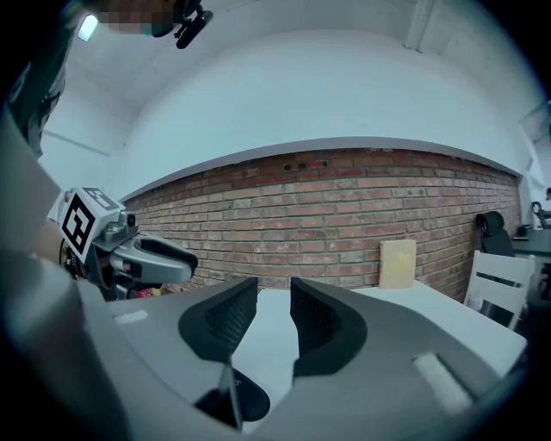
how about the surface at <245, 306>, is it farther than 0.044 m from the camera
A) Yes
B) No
A
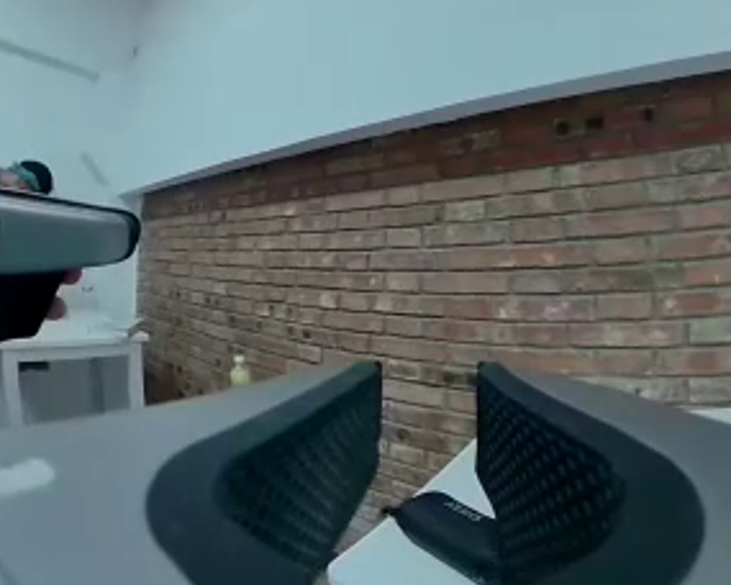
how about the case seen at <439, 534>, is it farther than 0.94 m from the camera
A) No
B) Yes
A
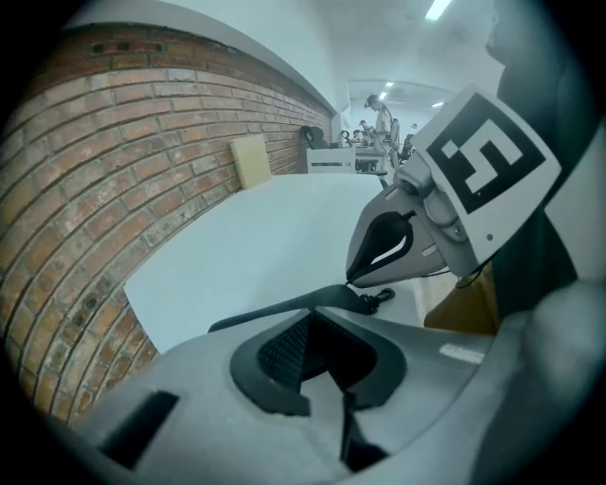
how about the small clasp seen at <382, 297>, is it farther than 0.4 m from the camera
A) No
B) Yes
A
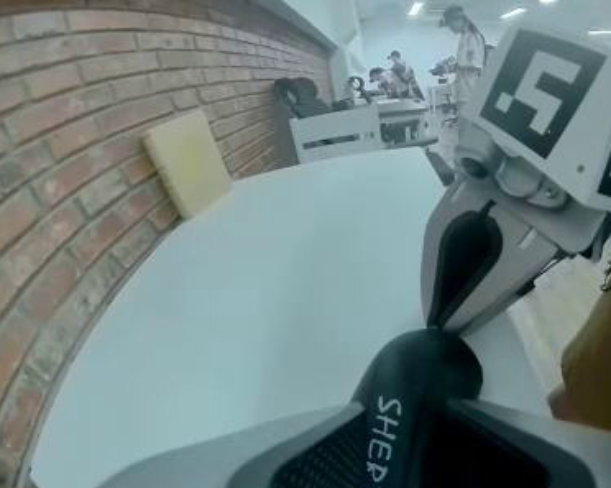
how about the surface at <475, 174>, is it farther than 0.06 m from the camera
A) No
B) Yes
B
